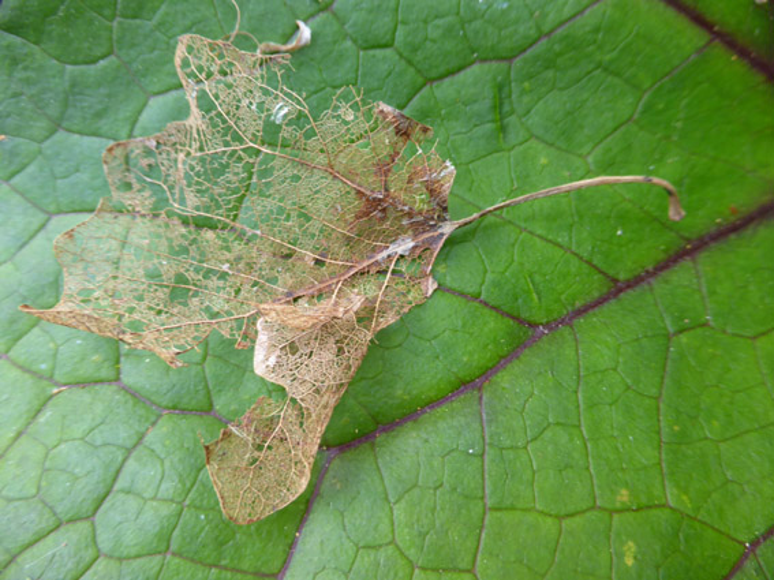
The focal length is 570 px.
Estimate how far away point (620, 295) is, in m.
0.10
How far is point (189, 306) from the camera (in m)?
0.10
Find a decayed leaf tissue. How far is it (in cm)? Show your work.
Position in the image: (262, 249)
Edges: (224, 511), (344, 90)
Apparent size = √((344 − 224)² + (511 − 90)²) = 438 px
True size ≈ 7.7 cm
Distance from the camera = focal length × true size ÷ apparent size = 570 × 7.7 ÷ 438 = 10.0 cm
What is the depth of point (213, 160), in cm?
9.9
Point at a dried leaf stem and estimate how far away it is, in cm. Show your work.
Position in the image: (580, 186)
Edges: (452, 221), (673, 186)
Apparent size = √((673 − 452)² + (221 − 186)²) = 224 px
True size ≈ 3.8 cm
Distance from the camera = focal length × true size ÷ apparent size = 570 × 3.8 ÷ 224 = 9.7 cm
